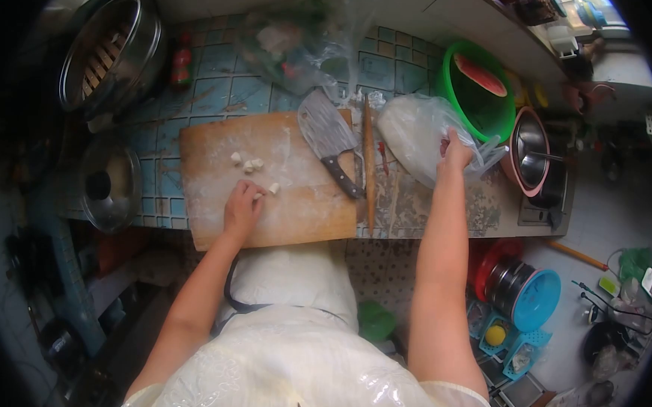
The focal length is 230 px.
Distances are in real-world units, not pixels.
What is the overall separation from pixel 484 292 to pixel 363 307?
831mm

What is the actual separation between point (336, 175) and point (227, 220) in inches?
9.66

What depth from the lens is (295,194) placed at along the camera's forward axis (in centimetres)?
50.6

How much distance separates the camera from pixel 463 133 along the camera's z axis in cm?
41.4

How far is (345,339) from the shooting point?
23.7 centimetres

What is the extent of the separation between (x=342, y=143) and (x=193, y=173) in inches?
13.39

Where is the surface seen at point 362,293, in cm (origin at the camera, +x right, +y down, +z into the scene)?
(24.9, 61.2, 147.9)

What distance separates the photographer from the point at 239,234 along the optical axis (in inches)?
16.69

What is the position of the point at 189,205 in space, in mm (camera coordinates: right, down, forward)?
(-321, 1, 474)

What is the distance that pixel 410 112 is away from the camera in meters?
0.47

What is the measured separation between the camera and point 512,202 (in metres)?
0.65

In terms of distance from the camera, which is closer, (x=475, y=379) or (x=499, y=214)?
(x=475, y=379)

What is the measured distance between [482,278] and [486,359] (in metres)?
0.63

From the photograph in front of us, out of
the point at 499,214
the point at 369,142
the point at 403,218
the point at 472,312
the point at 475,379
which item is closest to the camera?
the point at 475,379

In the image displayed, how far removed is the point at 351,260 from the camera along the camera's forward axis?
1.43m

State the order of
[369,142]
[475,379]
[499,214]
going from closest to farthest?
[475,379]
[369,142]
[499,214]

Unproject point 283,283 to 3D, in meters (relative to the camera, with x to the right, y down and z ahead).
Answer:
(-0.085, 0.160, 0.439)

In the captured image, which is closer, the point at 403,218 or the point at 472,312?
the point at 403,218

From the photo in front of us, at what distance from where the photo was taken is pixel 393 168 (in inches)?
21.66

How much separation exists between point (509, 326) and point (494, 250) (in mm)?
736

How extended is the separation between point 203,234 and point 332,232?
1.013ft

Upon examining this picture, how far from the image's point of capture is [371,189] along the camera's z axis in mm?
532

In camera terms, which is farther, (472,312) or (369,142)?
(472,312)
